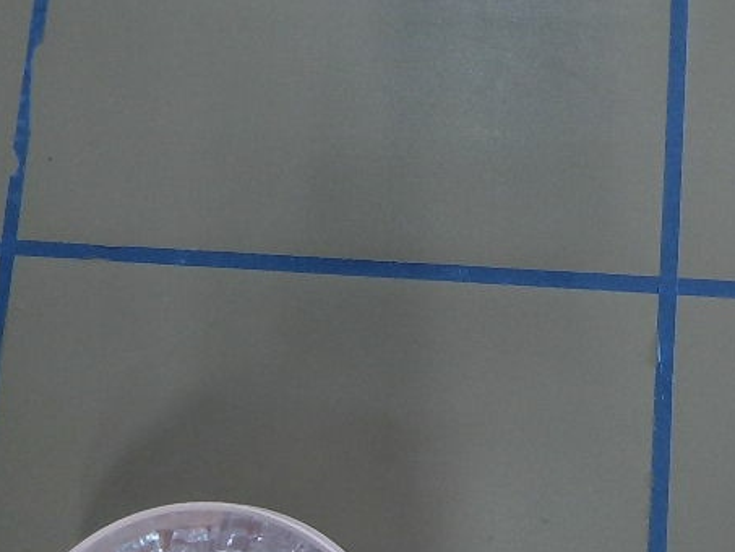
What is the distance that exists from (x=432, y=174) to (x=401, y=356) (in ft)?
0.367

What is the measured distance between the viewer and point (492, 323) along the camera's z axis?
44.1 centimetres

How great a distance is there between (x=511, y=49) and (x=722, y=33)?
0.415 feet

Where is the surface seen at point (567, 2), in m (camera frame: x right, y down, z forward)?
(0.123, -0.168, 0.459)

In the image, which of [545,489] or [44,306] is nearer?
[545,489]

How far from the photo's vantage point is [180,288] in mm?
468

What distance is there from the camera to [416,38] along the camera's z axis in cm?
46.8

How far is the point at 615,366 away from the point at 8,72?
1.392ft

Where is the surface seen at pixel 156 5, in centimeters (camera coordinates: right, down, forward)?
(-13.5, -17.3, 49.3)

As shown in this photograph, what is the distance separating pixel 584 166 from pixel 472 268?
0.298 feet

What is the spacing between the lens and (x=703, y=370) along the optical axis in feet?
1.383

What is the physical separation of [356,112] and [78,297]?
207 mm

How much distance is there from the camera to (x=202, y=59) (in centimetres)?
48.5

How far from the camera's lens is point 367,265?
1.491ft

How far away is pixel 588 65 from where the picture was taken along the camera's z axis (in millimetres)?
452

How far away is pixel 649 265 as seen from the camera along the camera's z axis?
433mm

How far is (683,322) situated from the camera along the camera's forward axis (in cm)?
42.6

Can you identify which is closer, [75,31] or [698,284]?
[698,284]

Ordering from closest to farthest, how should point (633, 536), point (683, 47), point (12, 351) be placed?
1. point (633, 536)
2. point (683, 47)
3. point (12, 351)

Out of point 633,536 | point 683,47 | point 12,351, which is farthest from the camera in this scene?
point 12,351

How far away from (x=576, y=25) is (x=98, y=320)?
1.134ft

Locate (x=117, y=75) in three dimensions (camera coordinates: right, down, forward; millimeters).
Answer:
(-159, -128, 491)

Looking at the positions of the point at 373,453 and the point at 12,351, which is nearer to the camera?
the point at 373,453
